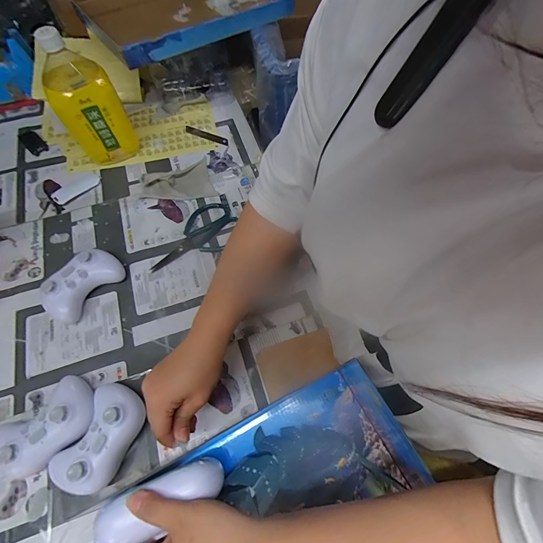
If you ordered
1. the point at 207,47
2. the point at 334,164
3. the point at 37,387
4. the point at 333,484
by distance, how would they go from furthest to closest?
the point at 207,47
the point at 37,387
the point at 333,484
the point at 334,164

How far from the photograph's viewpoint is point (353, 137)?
0.197 m

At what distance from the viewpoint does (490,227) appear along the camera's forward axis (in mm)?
141

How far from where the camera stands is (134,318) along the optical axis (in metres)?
0.437

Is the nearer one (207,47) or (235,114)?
(207,47)

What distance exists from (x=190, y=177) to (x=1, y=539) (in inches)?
21.25

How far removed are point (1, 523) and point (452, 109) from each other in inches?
22.45

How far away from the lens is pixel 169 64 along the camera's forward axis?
0.550 metres

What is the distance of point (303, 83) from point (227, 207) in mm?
305

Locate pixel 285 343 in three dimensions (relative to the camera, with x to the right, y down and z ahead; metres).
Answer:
(0.020, 0.102, 0.420)

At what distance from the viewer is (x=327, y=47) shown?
21.0 centimetres

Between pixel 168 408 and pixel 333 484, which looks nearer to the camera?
pixel 168 408

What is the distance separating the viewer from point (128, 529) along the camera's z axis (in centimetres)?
24.4

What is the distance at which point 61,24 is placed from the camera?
2.117ft

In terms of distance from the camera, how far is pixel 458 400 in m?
0.146

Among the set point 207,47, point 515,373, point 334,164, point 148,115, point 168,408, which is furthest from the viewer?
point 148,115

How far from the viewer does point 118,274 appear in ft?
1.505

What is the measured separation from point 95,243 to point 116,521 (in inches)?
15.36

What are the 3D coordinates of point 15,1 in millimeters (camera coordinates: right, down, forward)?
(-536, -565, 625)

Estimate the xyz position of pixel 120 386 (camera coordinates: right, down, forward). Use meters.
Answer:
(-0.192, 0.147, 0.380)

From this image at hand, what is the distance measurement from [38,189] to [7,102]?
275 millimetres

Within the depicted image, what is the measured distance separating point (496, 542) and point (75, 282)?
49.9 centimetres

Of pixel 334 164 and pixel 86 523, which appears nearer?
pixel 334 164
